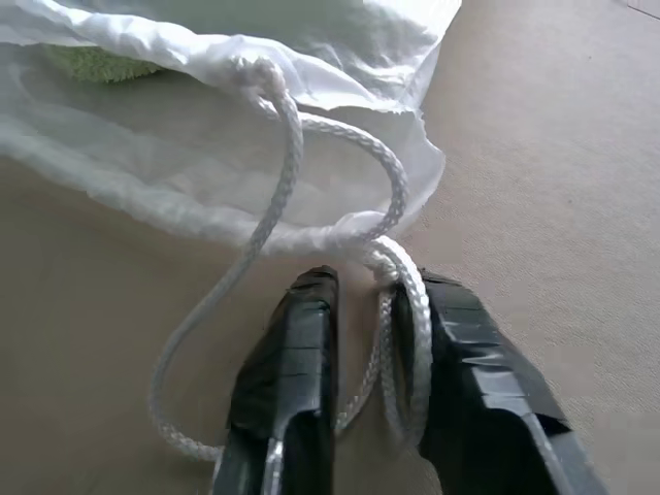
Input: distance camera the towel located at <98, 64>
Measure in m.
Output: 0.118 m
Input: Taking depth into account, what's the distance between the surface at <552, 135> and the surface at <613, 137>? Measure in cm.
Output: 2.3 cm
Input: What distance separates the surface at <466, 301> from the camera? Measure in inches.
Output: 2.7 in
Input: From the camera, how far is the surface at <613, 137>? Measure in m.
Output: 0.142 m
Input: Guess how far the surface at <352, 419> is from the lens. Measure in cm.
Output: 8.7 cm
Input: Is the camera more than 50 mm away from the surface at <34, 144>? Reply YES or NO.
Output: YES
